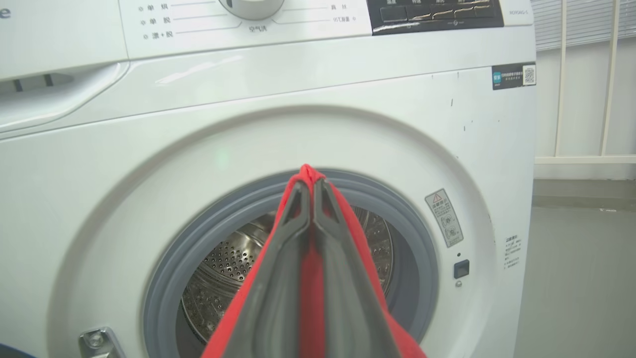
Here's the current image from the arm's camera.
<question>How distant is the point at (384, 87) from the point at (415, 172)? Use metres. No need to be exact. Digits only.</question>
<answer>0.10</answer>
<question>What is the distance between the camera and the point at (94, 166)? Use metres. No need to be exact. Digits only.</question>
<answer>0.18</answer>
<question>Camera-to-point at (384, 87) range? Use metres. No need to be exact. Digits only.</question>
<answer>0.22</answer>
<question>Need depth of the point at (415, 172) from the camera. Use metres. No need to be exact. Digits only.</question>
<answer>0.27</answer>
